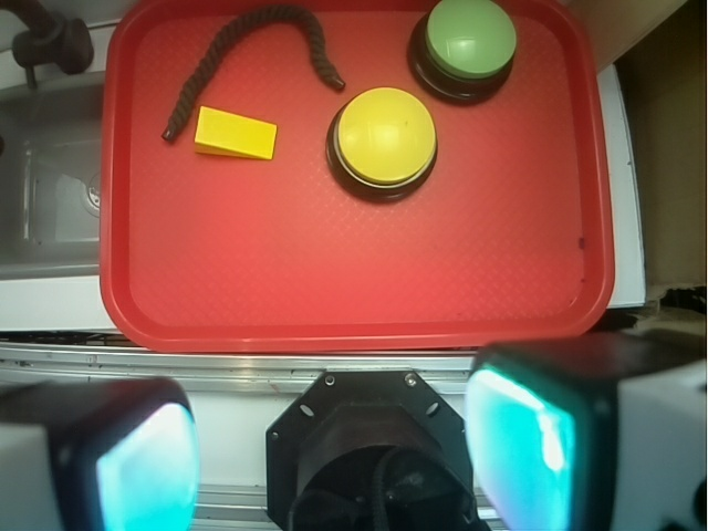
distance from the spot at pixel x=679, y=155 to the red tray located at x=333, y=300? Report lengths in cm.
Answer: I'd say 30.5cm.
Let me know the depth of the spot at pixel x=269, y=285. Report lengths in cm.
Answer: Somewhere near 28.8cm.
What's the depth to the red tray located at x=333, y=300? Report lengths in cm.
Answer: Looks like 28.8cm.
